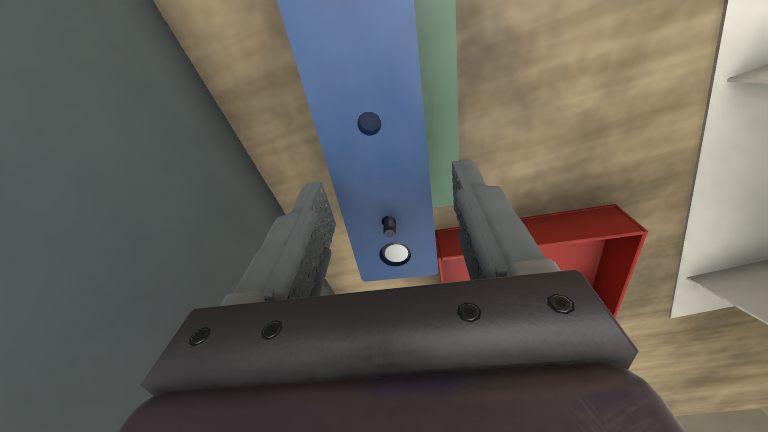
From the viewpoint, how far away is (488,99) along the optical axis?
0.851ft

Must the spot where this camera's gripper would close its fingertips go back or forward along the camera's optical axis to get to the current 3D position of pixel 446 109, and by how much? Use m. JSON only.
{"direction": "forward", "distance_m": 0.083}

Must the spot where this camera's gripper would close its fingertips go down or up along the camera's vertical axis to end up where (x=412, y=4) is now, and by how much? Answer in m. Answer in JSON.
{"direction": "up", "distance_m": 0.076}

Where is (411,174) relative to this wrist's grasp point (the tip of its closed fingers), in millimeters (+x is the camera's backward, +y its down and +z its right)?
(-10, -12, 13)

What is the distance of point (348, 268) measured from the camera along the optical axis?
383 millimetres

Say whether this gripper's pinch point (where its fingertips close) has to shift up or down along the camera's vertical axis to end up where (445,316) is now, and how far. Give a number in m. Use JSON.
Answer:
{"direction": "down", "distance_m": 0.032}

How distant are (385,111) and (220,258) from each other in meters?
0.178

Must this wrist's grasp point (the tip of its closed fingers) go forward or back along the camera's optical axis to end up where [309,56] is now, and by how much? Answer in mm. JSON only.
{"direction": "back", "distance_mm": 22}

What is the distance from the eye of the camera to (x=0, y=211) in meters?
0.122

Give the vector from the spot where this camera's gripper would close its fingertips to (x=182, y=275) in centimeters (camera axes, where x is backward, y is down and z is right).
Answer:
(-4.1, 5.1, -13.8)

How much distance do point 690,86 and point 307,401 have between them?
1.213ft

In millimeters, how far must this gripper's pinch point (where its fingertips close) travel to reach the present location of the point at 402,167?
19

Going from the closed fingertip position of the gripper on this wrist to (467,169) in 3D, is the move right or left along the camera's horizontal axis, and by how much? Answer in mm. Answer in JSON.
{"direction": "right", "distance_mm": 35}

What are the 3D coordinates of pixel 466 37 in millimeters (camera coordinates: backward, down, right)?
(-233, -144, 67)

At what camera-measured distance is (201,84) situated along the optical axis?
0.842 feet

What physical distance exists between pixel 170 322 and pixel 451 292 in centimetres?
19.3

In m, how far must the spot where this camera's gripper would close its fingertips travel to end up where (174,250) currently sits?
0.152

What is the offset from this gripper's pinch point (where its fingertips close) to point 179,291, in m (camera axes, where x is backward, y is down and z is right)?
(-0.036, 0.061, -0.137)

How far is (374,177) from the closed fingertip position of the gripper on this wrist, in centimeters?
1.8

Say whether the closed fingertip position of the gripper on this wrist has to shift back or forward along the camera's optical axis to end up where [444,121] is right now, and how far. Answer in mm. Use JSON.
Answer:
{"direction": "forward", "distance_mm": 89}
